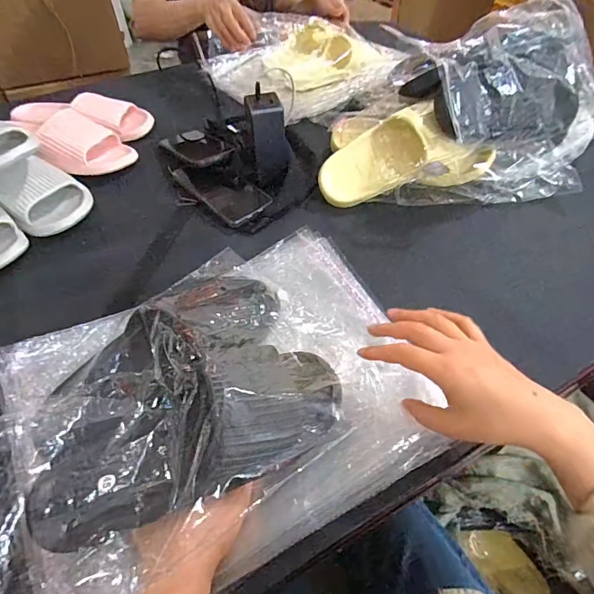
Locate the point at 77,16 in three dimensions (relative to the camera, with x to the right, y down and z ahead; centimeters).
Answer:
(-103.8, -132.7, 204.0)

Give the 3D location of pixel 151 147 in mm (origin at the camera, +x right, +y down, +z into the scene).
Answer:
(-266, -274, 786)

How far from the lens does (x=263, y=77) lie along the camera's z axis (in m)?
0.871

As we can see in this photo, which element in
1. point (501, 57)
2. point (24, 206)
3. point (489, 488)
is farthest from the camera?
point (489, 488)

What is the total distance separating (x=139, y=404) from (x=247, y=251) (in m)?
0.313

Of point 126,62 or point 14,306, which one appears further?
point 126,62

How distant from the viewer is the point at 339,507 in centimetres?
38.0

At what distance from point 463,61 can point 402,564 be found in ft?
2.172

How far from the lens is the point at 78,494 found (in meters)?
0.342

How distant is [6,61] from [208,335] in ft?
7.992

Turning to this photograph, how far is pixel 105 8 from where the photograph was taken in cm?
203.1

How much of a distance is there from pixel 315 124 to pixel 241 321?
0.524m

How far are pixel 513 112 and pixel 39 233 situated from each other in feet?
2.267

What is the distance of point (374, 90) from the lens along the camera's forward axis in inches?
31.64

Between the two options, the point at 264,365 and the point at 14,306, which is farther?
the point at 14,306

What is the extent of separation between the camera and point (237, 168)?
2.193 ft

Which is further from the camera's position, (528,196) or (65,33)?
(65,33)

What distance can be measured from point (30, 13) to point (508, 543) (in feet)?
8.896

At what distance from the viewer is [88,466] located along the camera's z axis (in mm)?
347

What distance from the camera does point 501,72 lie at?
55.9cm

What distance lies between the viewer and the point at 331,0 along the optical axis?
105.6 cm

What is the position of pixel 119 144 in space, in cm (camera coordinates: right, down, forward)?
(-30.7, -26.3, 74.5)

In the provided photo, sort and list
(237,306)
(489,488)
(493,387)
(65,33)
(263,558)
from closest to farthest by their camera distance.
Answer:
(493,387) → (263,558) → (237,306) → (489,488) → (65,33)
